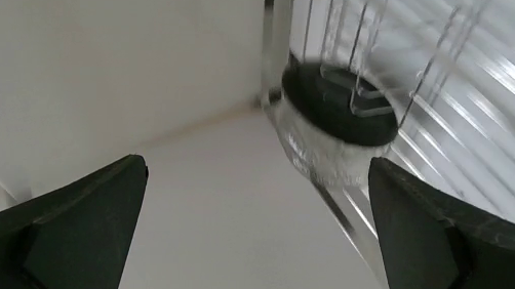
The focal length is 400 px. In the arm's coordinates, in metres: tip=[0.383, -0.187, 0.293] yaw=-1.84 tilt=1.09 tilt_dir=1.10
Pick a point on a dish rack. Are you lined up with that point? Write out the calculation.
Dish rack: pixel (504, 131)
Spot straight below the gripper: right of the picture
Error right in the picture ≈ -0.053 m
Error up in the picture ≈ -0.146 m
Picture right, in the arm's axes = (cos(yaw), sin(yaw)) = (cos(-1.84), sin(-1.84)) = (-0.266, -0.964)
Picture up, in the arm's axes = (-sin(yaw), cos(yaw)) = (0.964, -0.266)
Move = error right * picture right + error up * picture up = -0.053 * (-0.266, -0.964) + (-0.146) * (0.964, -0.266) = (-0.127, 0.090) m
Goal = tip + move = (0.383, -0.187) + (-0.127, 0.090) = (0.256, -0.097) m
Length of the move = sqrt((-0.127)^2 + 0.090^2) = 0.156 m
Lined up (within 0.02 m)? 0.156 >= 0.02, so no
